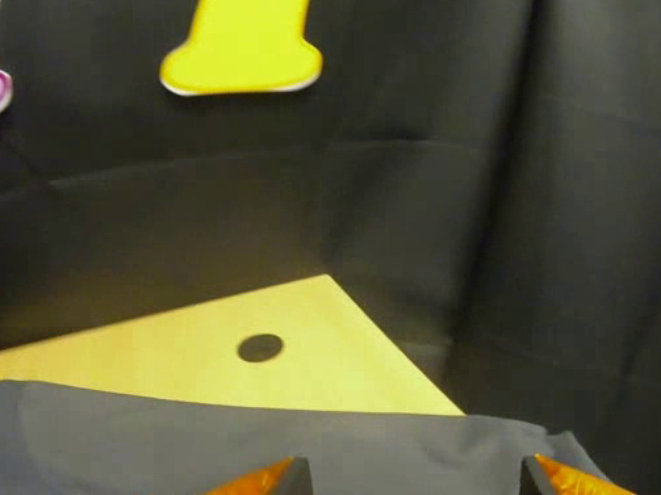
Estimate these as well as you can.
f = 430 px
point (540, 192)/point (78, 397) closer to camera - point (78, 397)
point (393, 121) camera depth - 19.9 inches
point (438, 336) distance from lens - 25.8 inches
